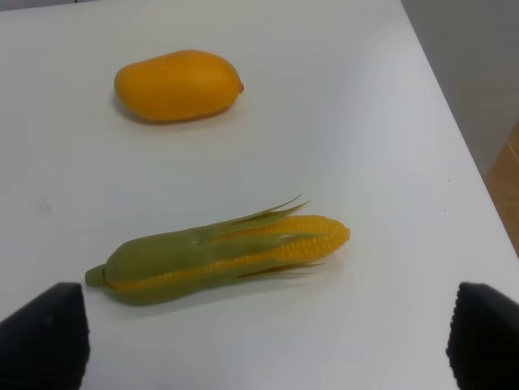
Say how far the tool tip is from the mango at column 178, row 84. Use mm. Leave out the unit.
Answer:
361
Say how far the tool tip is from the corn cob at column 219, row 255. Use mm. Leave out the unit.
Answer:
246
